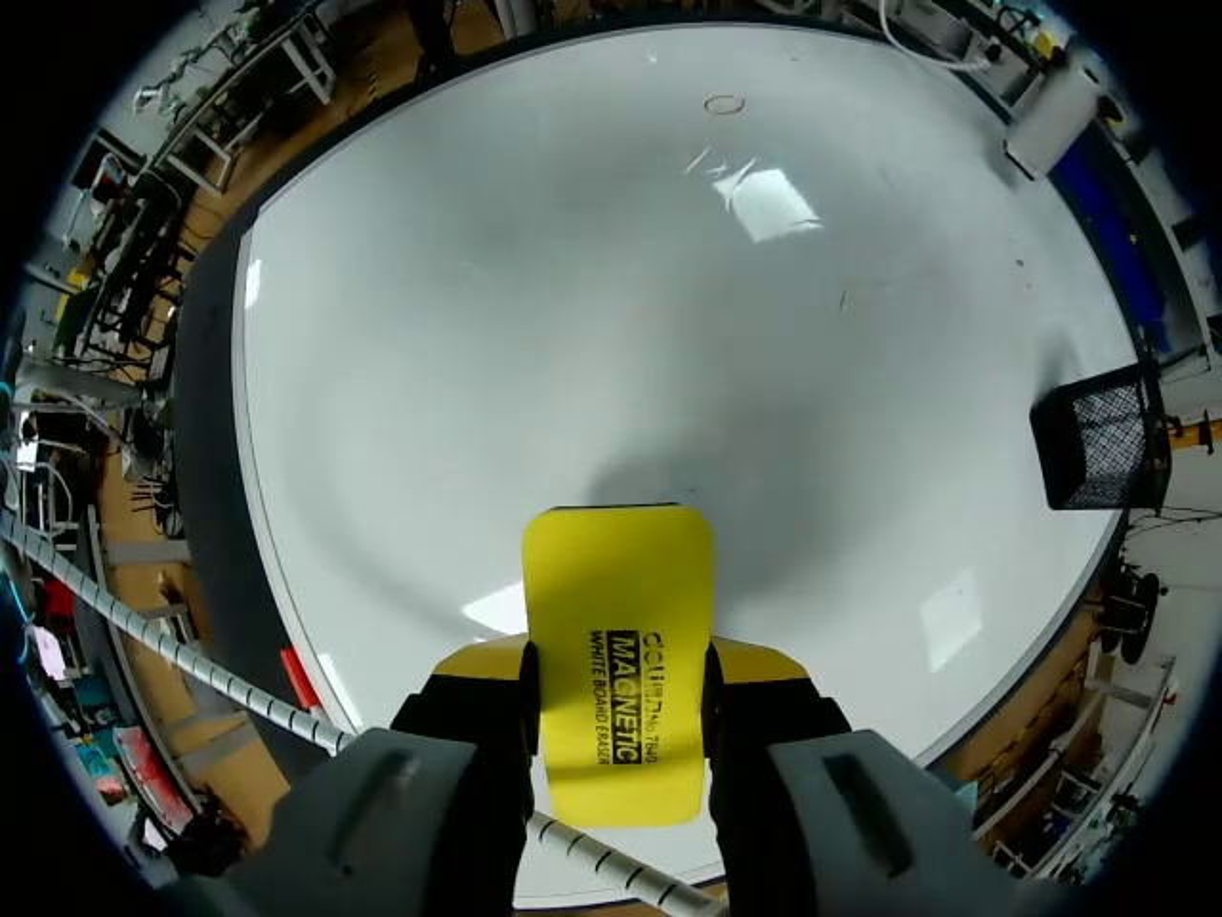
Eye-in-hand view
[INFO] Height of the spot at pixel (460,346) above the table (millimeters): 0
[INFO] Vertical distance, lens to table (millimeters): 159
